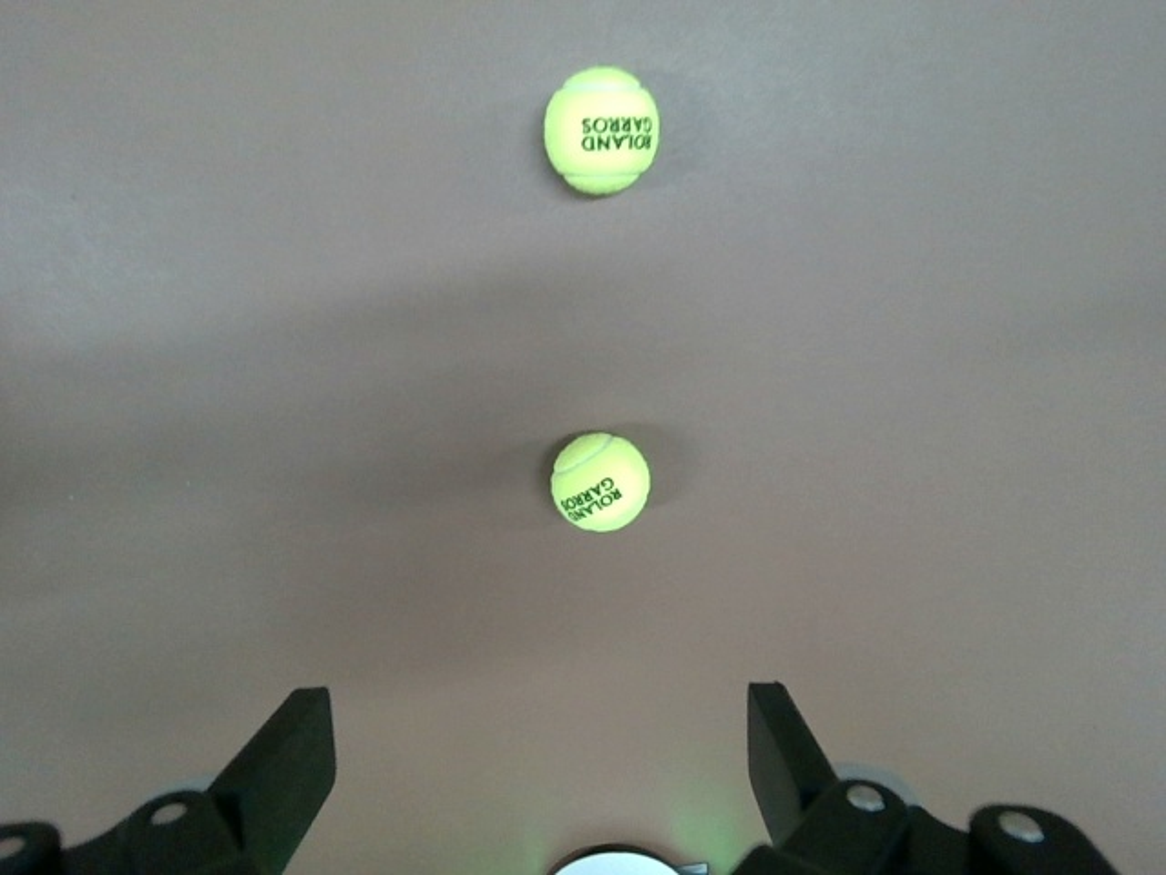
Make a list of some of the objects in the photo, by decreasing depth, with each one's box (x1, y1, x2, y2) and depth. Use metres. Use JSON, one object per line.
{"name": "yellow tennis ball", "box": [550, 432, 650, 532], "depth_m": 0.460}
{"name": "yellow tennis ball", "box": [545, 67, 660, 195], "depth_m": 0.388}

